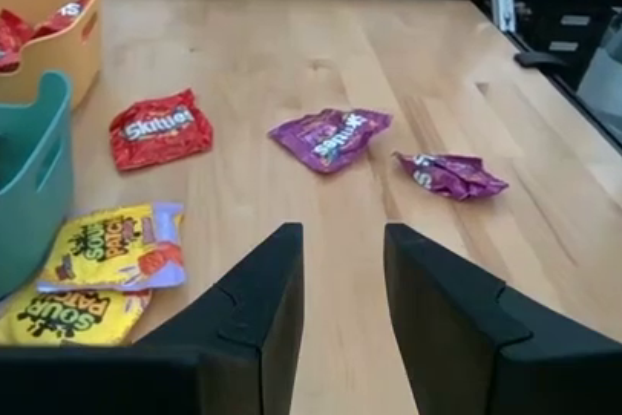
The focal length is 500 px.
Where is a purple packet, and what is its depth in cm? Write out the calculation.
Location: (325, 138)
Opposite edges: (293, 152), (389, 120)
Size in the image = sqrt((389 - 293)^2 + (152 - 120)^2) = 101 px
True size: about 8.5 cm
Depth = focal length * true size / size in the image = 500 * 8.5 / 101 = 42.1 cm
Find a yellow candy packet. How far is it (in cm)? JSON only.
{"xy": [83, 316], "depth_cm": 25.5}
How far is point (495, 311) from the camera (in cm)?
6.6
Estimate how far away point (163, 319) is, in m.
0.272
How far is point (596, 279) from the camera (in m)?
0.322
